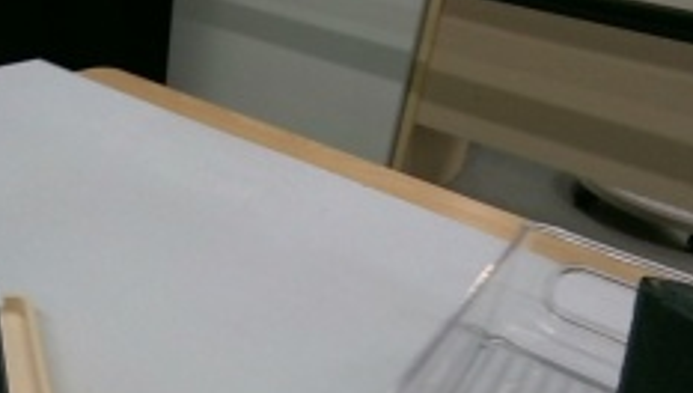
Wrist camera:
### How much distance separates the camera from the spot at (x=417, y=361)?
227 millimetres

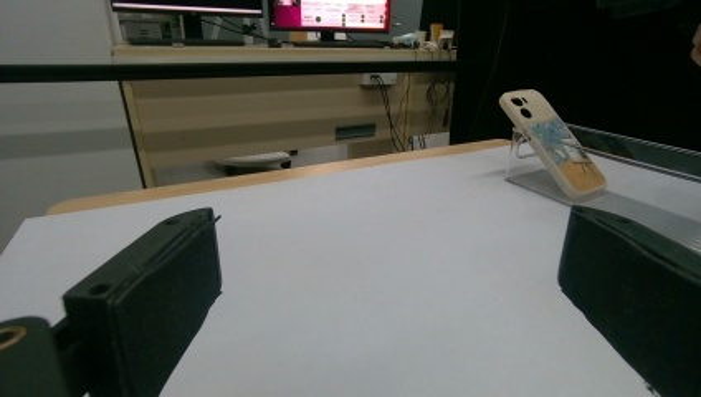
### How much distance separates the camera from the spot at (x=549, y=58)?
1147 millimetres

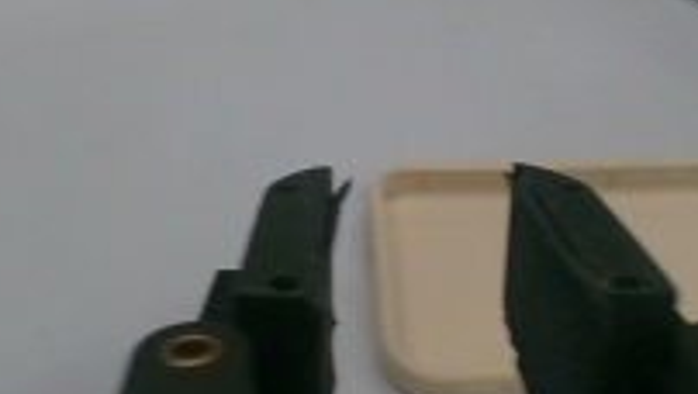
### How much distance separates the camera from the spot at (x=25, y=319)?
205 millimetres

